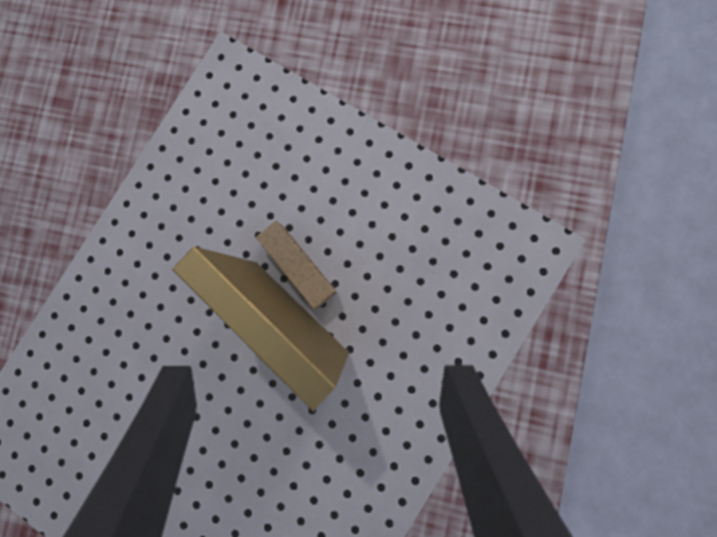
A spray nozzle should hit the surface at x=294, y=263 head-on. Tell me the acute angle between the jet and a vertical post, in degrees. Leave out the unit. 0
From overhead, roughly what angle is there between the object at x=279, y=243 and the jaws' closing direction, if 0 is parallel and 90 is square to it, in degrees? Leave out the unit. 51
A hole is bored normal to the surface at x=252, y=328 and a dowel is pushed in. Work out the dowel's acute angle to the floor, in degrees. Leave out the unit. 90
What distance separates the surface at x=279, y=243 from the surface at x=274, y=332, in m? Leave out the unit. 0.11
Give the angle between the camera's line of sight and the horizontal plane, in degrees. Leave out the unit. 87
